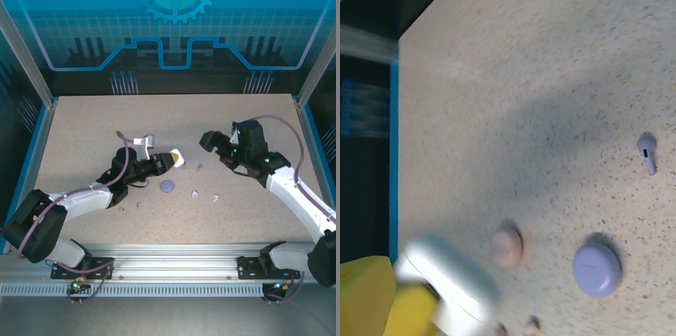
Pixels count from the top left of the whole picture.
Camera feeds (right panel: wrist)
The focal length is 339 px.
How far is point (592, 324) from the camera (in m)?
0.33
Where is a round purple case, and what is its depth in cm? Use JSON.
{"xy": [596, 269], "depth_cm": 30.7}
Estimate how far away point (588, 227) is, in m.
0.34
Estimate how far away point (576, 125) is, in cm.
36.5
